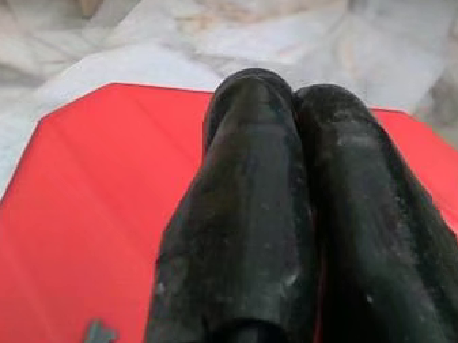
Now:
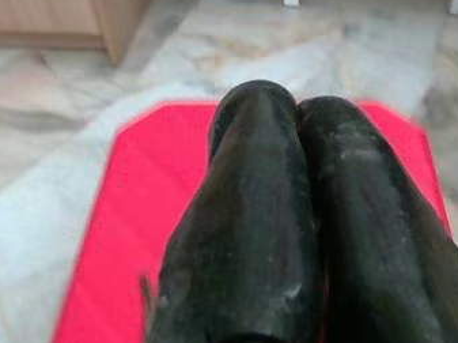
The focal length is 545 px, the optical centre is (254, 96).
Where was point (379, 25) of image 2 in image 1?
[389, 1]
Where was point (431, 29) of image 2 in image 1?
[446, 11]
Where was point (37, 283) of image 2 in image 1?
out of view
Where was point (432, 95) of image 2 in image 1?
[441, 88]
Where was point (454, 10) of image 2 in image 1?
out of view
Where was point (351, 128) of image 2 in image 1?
on the gripper
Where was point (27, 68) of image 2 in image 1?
out of view
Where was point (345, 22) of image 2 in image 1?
out of view
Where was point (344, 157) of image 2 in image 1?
on the gripper
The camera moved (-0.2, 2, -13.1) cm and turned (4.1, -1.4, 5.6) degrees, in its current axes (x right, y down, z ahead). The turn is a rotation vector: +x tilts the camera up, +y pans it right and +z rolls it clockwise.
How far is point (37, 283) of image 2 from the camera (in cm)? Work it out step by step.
In image 1: out of view, so can't triangulate
Depth ≈ 82.5 cm
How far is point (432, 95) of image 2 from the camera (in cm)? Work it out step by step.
In image 1: (441, 88)
Lens distortion: small
Corrected for the turn = (441, 88) rotated by (-4.1, 1.4, -5.6) degrees = (456, 108)
Parallax in x = 456 - 432 = 24 px
Pixels from centre = 456 - 254 = 202 px
Depth = (focal length * move right - pixels from centre * move ahead) / parallax = (545 * (-0.2) - 202 * (-13.1)) / 24 = (-109 - (-2646.2)) / 24 = 2537.2 / 24 = 105.7 cm
